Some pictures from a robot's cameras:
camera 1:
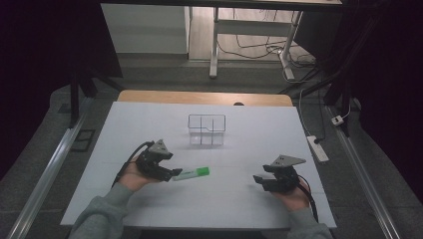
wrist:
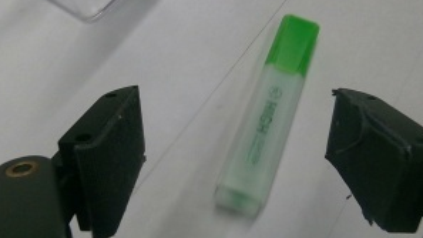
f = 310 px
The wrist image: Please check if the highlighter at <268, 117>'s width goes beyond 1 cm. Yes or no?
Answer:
Yes
